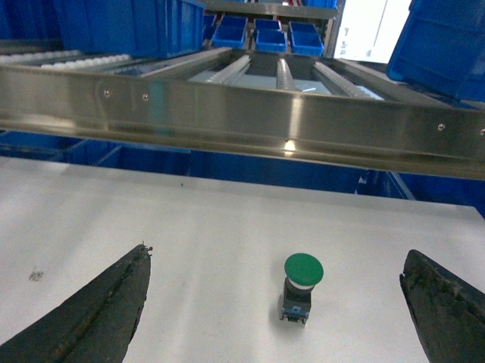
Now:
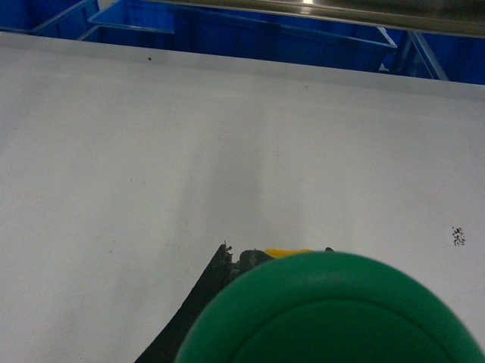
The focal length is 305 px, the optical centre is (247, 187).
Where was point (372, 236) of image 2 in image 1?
[368, 329]
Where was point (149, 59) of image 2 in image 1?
[181, 184]
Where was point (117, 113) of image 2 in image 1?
[158, 228]
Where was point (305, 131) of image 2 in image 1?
[306, 242]
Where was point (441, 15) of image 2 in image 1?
[396, 159]
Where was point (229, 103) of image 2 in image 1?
[246, 219]
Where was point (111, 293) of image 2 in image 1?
out of view
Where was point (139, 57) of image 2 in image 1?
[173, 183]
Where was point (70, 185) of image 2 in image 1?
hidden
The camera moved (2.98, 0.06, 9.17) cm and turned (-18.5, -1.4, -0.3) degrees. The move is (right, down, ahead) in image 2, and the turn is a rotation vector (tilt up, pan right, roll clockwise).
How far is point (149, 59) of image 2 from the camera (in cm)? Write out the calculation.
Same point in image 1: (181, 184)
Lens distortion: small
Without the rotation = (181, 184) rotated by (18.5, 1.4, 0.3) degrees = (186, 82)
Disparity in x = 186 - 149 = 37 px
Pixels from centre = 186 - 247 = -61 px
Depth = (focal length × move right - pixels from centre × move ahead) / disparity = (305 × 2.98 - (-61) × 9.17) / 37 = (908.9 - (-559.37)) / 37 = 1468.27 / 37 = 39.7 cm
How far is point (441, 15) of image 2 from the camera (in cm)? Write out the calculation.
Same point in image 1: (396, 159)
Lens distortion: small
Without the rotation = (396, 159) rotated by (18.5, 1.4, 0.3) degrees = (420, 53)
Disparity in y = 53 - 15 = 38 px
Pixels from centre = 53 - 187 = -134 px
Depth = (focal length × move down - pixels from centre × move ahead) / disparity = (305 × 0.06 - (-134) × 9.17) / 38 = (18.3 - (-1228.78)) / 38 = 1247.08 / 38 = 32.8 cm
